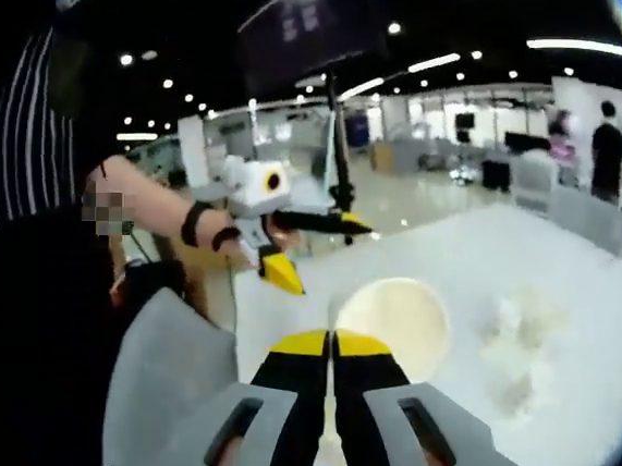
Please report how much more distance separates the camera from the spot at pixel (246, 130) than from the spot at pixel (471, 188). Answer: 1.76 m.
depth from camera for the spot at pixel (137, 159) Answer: 4.82 m.
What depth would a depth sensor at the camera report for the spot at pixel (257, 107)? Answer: 5.44 m.
